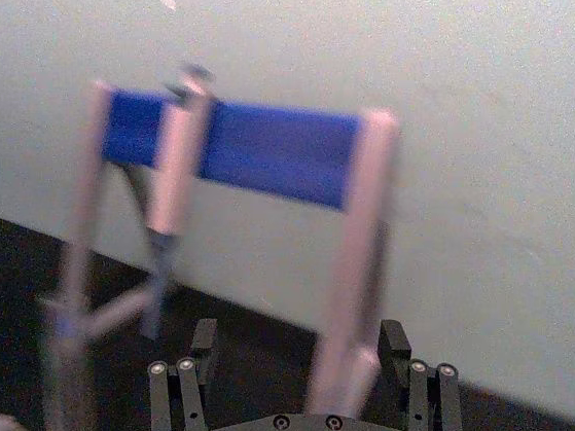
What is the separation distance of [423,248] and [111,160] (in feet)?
1.060

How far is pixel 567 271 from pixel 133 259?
21.31 inches

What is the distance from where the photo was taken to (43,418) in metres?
0.350

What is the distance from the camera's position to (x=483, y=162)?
0.362 meters

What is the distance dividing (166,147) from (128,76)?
256mm

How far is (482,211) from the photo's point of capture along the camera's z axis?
37.4 cm

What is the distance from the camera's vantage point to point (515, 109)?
34.1 centimetres

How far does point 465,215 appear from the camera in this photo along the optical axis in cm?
38.1

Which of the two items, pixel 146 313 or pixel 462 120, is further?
pixel 146 313

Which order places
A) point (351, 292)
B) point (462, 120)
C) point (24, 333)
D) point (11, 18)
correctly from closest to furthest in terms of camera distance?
point (351, 292)
point (462, 120)
point (24, 333)
point (11, 18)

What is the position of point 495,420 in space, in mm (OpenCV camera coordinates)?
(191, 188, 378)

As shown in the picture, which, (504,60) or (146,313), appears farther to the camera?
(146,313)

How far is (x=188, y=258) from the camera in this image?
1.814 ft

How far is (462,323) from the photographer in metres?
0.409

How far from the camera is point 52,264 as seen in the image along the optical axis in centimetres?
59.6

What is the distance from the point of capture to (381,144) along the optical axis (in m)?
0.273

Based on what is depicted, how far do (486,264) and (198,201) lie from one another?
0.337 metres

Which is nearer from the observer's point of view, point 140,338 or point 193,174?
point 193,174

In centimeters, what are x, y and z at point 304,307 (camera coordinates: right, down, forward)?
(2.1, 11.1, 49.5)

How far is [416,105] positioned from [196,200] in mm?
289

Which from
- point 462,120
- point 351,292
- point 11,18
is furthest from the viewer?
point 11,18

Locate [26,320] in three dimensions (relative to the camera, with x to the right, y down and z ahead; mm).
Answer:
(-309, 124, 473)

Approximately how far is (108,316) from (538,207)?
1.503ft
